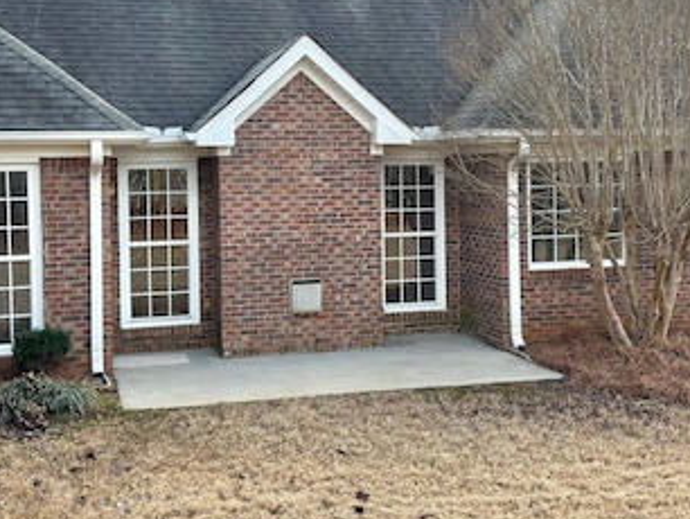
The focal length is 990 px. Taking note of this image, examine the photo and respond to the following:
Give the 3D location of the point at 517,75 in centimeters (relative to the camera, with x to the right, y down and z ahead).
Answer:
(203, -217, 1150)

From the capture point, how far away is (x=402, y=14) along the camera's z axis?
1540 cm

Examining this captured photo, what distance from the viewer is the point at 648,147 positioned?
1103cm

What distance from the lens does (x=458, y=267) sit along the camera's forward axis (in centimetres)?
1436

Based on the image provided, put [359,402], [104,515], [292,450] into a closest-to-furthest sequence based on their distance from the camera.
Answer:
[104,515] < [292,450] < [359,402]

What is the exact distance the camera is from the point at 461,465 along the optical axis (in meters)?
8.35

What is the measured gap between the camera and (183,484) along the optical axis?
791 centimetres

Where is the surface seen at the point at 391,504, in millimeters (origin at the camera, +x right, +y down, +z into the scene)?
(342, 1798, 7385)

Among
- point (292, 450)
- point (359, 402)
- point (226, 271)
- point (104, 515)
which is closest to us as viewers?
point (104, 515)

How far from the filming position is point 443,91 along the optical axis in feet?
46.3

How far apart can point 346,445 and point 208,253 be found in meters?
5.03

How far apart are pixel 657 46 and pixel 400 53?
15.7ft

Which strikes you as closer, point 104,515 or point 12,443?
point 104,515

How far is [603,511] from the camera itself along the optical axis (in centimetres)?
720

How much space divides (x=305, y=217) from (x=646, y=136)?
14.5 feet

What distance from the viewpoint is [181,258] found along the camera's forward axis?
43.7 ft

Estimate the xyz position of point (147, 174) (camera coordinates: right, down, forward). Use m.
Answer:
(-2.62, -1.13, 13.09)

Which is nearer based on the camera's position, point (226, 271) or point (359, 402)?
point (359, 402)

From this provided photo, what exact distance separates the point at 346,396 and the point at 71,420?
2.86 m

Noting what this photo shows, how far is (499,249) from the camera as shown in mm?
13114

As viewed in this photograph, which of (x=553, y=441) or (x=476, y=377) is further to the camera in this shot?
(x=476, y=377)

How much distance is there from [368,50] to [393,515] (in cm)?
894

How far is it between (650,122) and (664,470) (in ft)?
14.2
